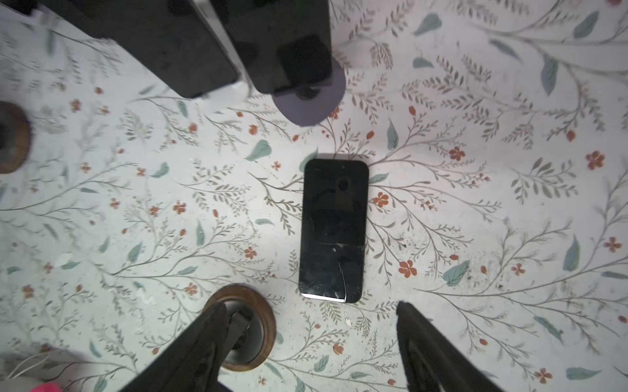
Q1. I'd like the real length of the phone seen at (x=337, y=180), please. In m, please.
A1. It comes to about 0.145 m.

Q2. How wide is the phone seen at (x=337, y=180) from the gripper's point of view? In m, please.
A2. I'd say 0.069 m.

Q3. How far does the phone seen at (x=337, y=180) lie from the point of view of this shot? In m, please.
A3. 0.240 m.

